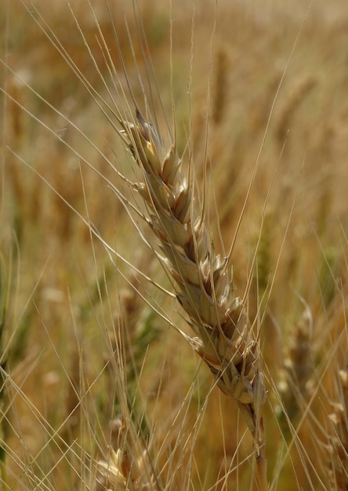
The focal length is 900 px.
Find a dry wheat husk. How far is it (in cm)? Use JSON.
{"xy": [198, 277], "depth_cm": 23.5}
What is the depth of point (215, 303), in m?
0.234
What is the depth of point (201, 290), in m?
0.237
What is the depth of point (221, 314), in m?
0.240
